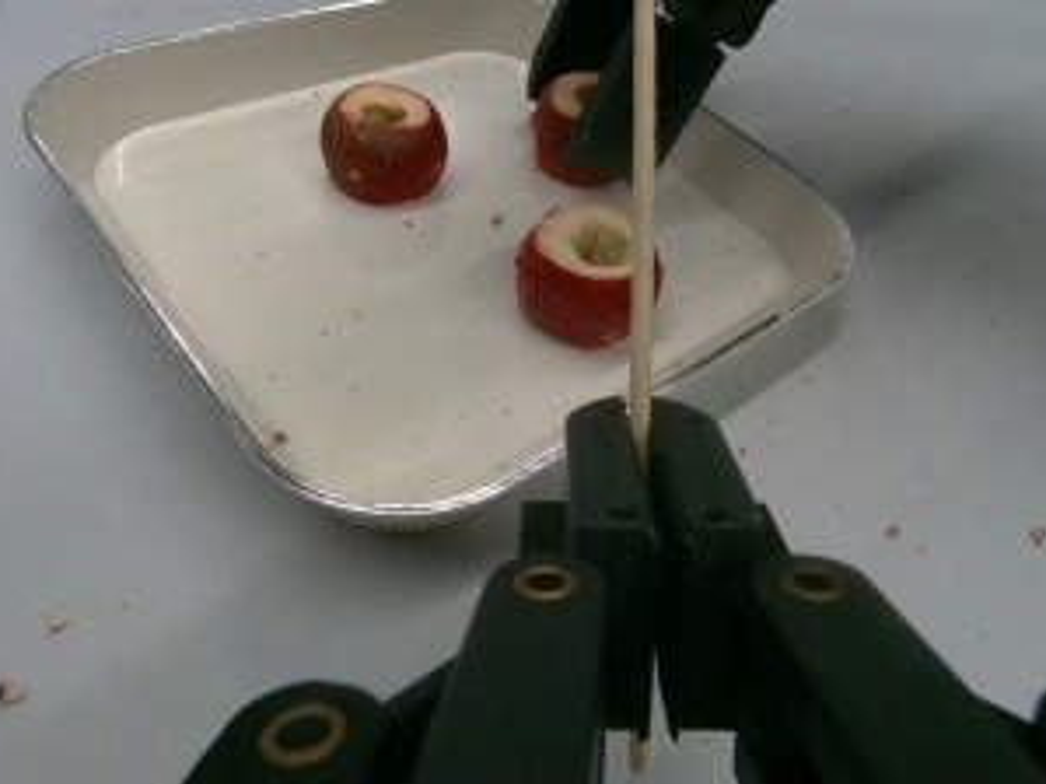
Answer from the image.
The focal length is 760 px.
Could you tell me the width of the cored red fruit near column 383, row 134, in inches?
1.1 inches
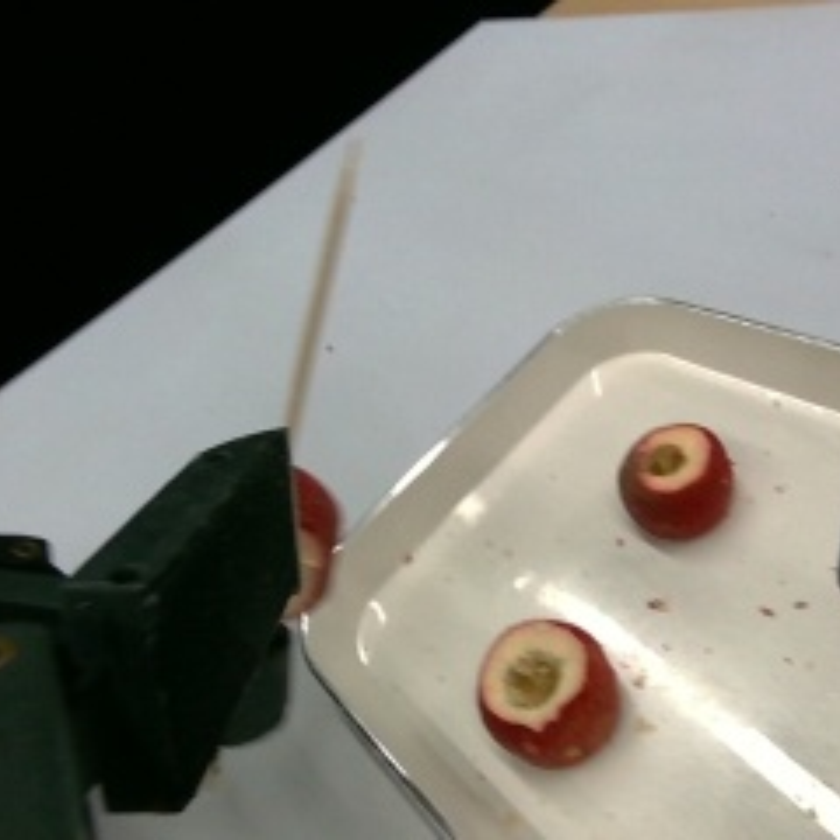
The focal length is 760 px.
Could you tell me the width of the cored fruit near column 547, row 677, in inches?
1.2 inches
